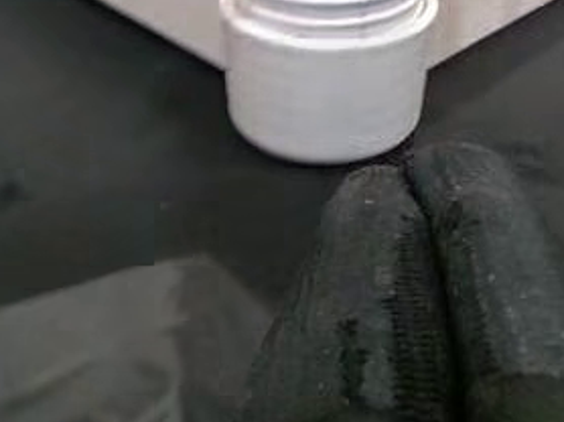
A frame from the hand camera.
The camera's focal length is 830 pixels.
(1) Is point (x=128, y=278) more in the foreground than point (x=33, y=59)? Return a boolean.
Solution: true
(2) Tell me how far into the scene point (x=218, y=7) sits, measured from the camera. Report lengths in cm.
Solution: approx. 23.2 cm
(3) How much is the distance from point (x=195, y=25) to point (x=33, y=59)? Report lengths in cm.
Solution: approx. 5.7 cm
(4) Identify the one closer to the camera: point (x=244, y=84) or point (x=195, y=25).
Solution: point (x=244, y=84)
(5) Distance from camera to point (x=295, y=319): does it exceed 10 cm? Return a boolean.
Solution: false
(6) I want to know how far point (x=295, y=319) is from point (x=244, y=84). Report lengths in cm.
Solution: approx. 14.8 cm
